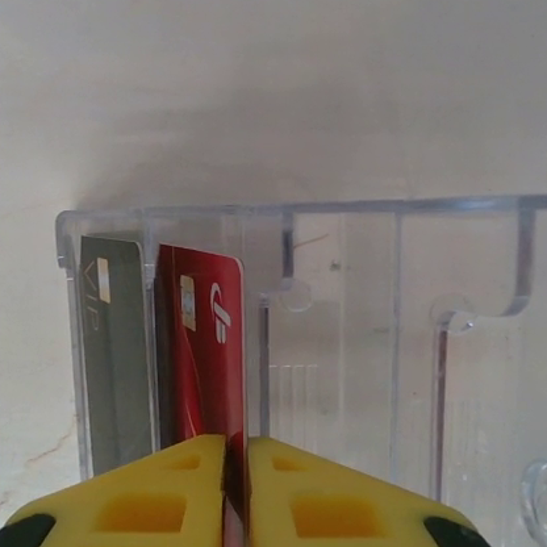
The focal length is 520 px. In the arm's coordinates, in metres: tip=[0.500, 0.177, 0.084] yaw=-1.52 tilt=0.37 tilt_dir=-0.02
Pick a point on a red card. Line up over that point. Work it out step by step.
Red card: pixel (203, 353)
Spot straight below the gripper: (231, 363)
Offset right in the image ≈ -0.006 m
Offset up in the image ≈ 0.018 m
Image right, in the arm's axes = (cos(yaw), sin(yaw)) = (cos(-1.52), sin(-1.52)) = (0.051, -0.999)
Image up, in the arm's axes = (-sin(yaw), cos(yaw)) = (0.999, 0.051)
Move = offset right * image right + offset up * image up = -0.006 * (0.051, -0.999) + 0.018 * (0.999, 0.051) = (0.018, 0.007) m
New position = tip + move = (0.500, 0.177) + (0.018, 0.007) = (0.518, 0.184) m
Distance to move = sqrt(0.018^2 + 0.007^2) = 0.019 m
Lined up before the move (within 0.02 m)? 0.019 < 0.02, so yes
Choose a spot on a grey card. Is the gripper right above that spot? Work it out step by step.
Grey card: pixel (115, 353)
Spot straight below the gripper: (231, 363)
Offset right in the image ≈ -0.031 m
Offset up in the image ≈ 0.010 m
Image right, in the arm's axes = (cos(yaw), sin(yaw)) = (cos(-1.52), sin(-1.52)) = (0.051, -0.999)
Image up, in the arm's axes = (-sin(yaw), cos(yaw)) = (0.999, 0.051)
Move = offset right * image right + offset up * image up = -0.031 * (0.051, -0.999) + 0.010 * (0.999, 0.051) = (0.008, 0.031) m
New position = tip + move = (0.500, 0.177) + (0.008, 0.031) = (0.508, 0.208) m
Distance to move = sqrt(0.008^2 + 0.031^2) = 0.032 m
Lined up (within 0.02 m)? 0.032 >= 0.02, so no
